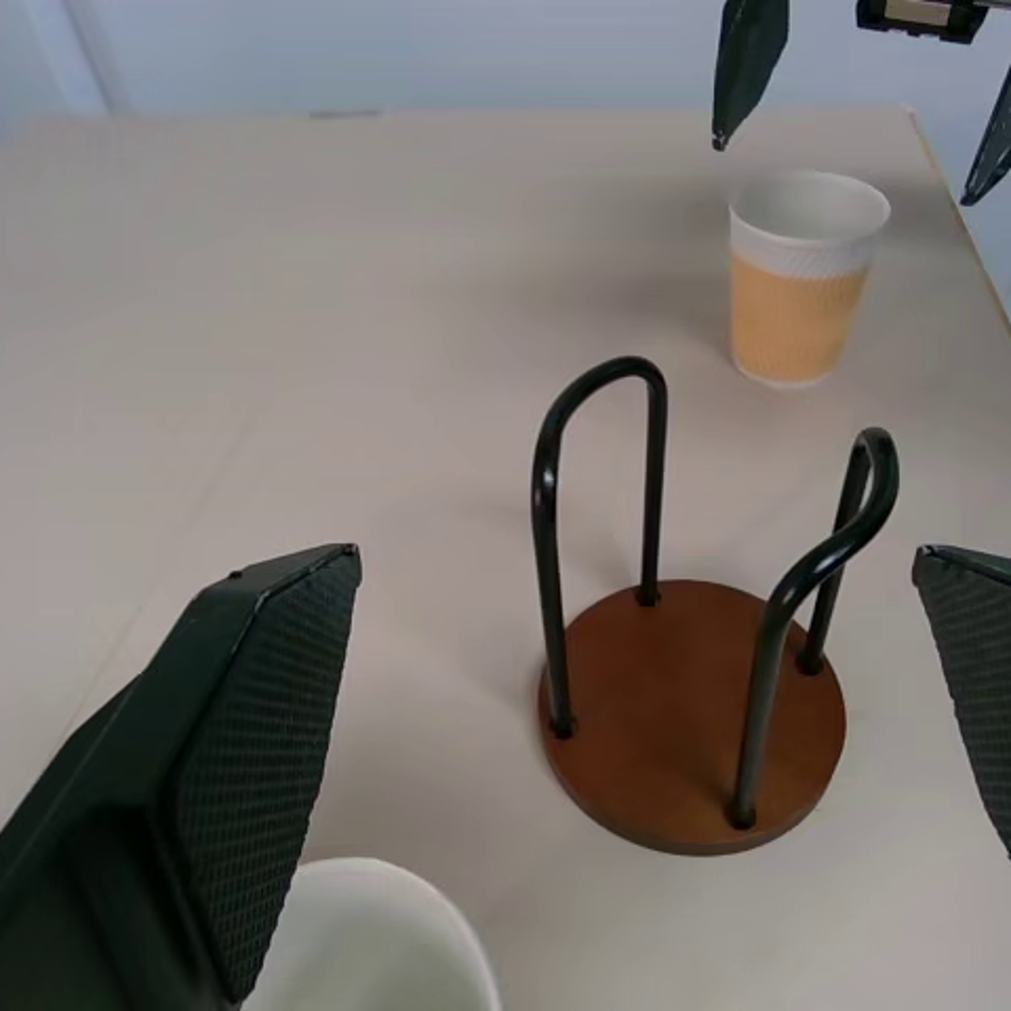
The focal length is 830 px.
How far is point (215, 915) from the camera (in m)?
0.065
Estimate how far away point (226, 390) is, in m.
0.434
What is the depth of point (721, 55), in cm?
22.4
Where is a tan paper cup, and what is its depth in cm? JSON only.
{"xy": [795, 295], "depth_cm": 36.2}
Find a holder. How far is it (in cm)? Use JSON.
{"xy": [656, 662], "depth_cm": 29.5}
